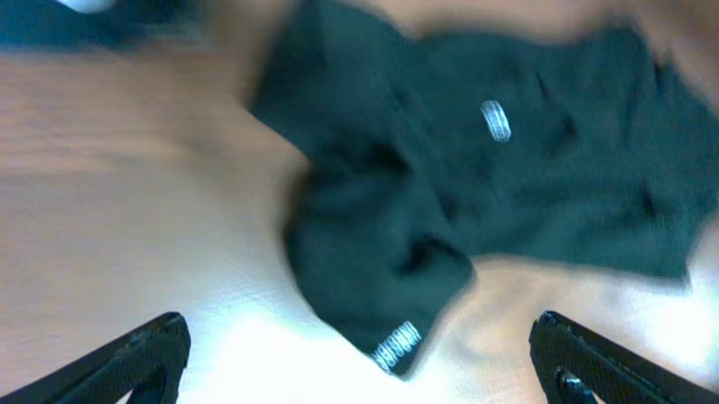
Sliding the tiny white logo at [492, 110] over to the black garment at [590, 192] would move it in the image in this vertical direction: down.
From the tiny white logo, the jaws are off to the left as seen in the photo.
